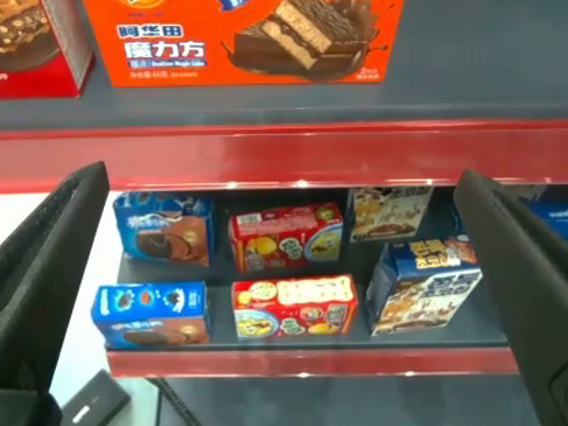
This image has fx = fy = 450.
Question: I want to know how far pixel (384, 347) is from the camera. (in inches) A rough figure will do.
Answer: 22 inches

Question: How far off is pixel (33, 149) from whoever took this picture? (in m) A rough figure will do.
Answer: 0.24 metres

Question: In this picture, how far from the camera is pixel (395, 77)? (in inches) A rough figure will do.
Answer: 11 inches

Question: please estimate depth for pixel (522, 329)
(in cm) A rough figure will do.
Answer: 10 centimetres

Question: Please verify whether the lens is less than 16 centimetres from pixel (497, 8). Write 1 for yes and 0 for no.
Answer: 0

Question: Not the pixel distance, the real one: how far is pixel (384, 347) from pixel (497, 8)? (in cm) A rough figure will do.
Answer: 39 centimetres

